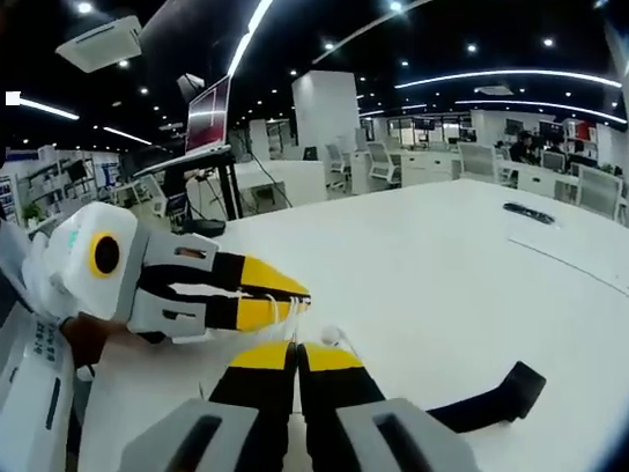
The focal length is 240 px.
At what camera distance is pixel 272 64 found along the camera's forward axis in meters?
4.212

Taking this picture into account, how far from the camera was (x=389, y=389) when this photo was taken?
0.151 meters

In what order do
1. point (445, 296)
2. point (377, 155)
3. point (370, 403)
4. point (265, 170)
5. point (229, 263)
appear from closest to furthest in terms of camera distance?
point (370, 403) → point (229, 263) → point (445, 296) → point (265, 170) → point (377, 155)

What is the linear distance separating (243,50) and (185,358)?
4.595m

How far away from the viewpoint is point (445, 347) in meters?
0.179

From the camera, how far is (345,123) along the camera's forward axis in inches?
195.86

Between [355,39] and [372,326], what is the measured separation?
15.944ft

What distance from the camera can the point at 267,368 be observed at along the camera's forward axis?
8.7 centimetres

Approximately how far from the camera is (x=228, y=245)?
454mm

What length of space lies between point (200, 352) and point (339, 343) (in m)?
0.131

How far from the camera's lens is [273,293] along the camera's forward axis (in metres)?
0.180

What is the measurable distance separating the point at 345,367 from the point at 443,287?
227mm

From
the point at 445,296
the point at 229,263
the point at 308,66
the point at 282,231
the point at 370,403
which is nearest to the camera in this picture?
the point at 370,403

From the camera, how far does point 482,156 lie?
1.917 metres

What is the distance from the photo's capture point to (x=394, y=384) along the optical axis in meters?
0.154

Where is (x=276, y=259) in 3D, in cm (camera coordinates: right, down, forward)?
(-5.9, 3.7, 38.1)

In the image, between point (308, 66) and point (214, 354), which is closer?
point (214, 354)

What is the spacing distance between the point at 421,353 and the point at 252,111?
664.8 centimetres

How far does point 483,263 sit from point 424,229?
0.162 meters

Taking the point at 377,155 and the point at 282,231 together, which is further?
the point at 377,155

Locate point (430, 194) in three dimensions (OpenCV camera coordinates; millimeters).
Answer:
(381, -134, 729)

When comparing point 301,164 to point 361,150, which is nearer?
point 301,164

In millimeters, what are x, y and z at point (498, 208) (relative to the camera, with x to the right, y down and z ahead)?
(520, -77, 540)
